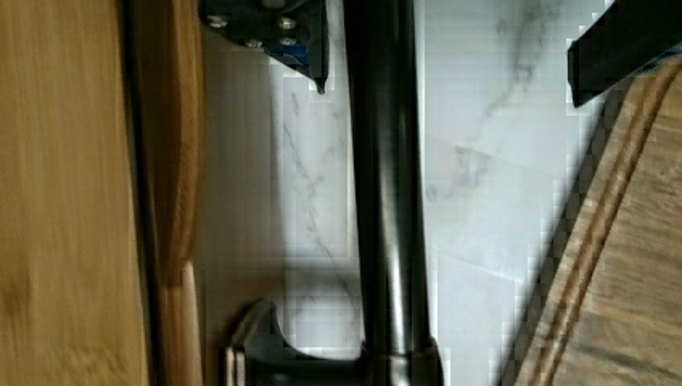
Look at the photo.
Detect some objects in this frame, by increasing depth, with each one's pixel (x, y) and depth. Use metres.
- light wooden panel: [71, 304]; 0.114 m
- black metal pole: [380, 34]; 0.145 m
- light wooden panel: [612, 314]; 0.211 m

